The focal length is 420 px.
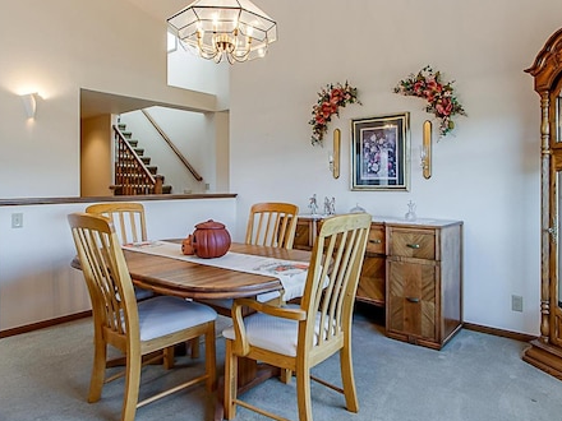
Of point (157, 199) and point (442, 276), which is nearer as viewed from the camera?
point (442, 276)

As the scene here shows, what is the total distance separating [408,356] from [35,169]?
460 cm

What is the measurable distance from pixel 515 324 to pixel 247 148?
10.5ft

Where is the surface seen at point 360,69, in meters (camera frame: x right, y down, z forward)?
(0.74, -1.31, 3.79)

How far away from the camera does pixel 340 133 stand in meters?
3.96

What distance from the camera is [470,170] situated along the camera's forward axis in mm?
3155

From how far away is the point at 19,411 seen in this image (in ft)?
7.44

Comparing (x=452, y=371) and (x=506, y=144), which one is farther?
(x=506, y=144)

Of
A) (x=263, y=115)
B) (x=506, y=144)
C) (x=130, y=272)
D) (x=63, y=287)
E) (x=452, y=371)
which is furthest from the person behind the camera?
(x=263, y=115)

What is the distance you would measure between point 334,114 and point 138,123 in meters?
5.75

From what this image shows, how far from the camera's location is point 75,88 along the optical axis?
17.6 feet

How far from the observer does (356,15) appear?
3783mm

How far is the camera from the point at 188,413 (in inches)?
85.4

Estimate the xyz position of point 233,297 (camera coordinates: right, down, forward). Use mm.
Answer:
(-199, 370, 1824)

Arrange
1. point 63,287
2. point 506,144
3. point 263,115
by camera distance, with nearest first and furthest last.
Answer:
point 506,144 < point 63,287 < point 263,115

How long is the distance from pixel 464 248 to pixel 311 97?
2.08 m

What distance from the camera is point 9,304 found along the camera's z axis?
134 inches

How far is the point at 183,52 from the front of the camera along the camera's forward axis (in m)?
7.29

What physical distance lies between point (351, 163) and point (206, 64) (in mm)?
4176

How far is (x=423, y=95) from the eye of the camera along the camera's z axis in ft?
10.9

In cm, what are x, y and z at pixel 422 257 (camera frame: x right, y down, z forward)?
(101, 33, 295)

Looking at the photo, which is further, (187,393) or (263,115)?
(263,115)

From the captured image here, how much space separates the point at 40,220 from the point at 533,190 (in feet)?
12.3
